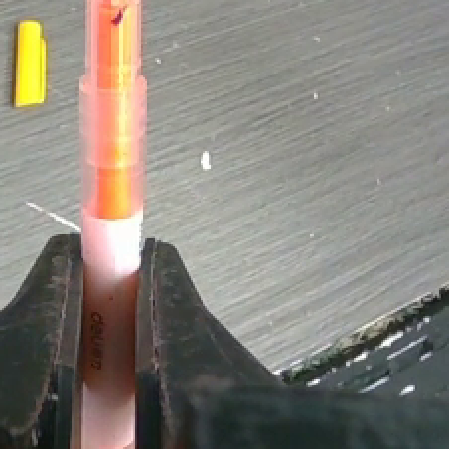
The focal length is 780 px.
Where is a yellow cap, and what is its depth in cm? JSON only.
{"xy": [32, 52], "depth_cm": 37.0}
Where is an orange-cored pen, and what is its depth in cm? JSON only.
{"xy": [112, 88], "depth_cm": 11.4}
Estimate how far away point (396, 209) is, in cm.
44.0
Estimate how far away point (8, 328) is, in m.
0.098
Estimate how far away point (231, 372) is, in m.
0.085
